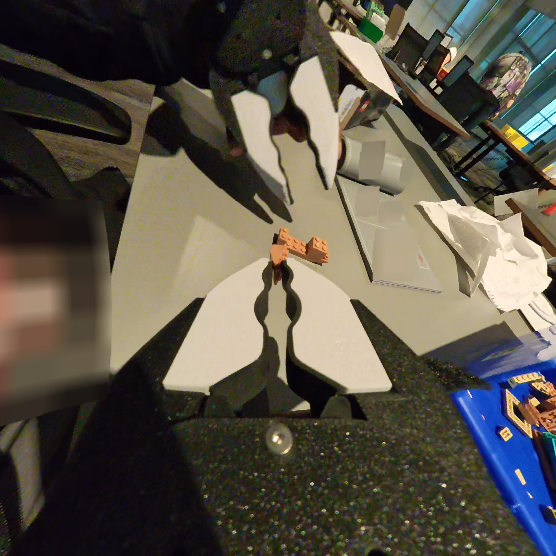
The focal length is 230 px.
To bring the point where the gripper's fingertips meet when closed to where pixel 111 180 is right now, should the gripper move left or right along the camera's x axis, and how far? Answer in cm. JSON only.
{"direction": "left", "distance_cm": 22.5}

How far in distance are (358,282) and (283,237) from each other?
0.097m

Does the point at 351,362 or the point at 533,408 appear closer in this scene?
the point at 351,362

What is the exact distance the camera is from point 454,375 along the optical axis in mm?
108

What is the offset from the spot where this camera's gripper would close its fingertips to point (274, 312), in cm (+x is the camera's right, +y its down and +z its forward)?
(-0.2, 3.7, 4.3)

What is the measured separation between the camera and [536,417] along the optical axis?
0.791ft

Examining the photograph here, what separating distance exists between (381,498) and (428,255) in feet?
1.256

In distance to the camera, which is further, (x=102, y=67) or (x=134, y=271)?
(x=102, y=67)

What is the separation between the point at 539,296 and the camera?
440 millimetres

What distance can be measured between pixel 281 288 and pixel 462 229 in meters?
0.379

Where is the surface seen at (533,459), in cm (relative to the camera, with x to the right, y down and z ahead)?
(24.3, 17.3, 22.2)

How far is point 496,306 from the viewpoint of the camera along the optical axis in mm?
359

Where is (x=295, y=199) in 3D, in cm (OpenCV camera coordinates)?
(2.1, -9.3, 27.8)

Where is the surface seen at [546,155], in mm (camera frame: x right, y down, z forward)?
(3291, -1496, 2858)

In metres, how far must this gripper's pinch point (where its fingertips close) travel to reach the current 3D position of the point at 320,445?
0.106

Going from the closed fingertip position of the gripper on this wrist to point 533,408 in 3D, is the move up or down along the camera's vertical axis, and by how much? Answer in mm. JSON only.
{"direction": "down", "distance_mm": 148}

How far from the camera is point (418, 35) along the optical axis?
3147mm

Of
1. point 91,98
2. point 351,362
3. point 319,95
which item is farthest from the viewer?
point 91,98

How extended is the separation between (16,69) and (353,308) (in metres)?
0.450

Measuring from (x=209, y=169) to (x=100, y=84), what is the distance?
5.829 ft

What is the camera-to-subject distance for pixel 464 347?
273 millimetres

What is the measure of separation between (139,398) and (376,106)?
2.162 ft

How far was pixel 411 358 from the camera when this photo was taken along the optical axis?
0.237ft

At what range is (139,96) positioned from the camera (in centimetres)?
145.3

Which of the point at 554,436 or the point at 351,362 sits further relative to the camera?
the point at 554,436

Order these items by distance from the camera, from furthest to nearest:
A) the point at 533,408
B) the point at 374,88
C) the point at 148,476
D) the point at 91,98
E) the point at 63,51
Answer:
the point at 374,88, the point at 91,98, the point at 533,408, the point at 63,51, the point at 148,476

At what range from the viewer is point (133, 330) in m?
0.138
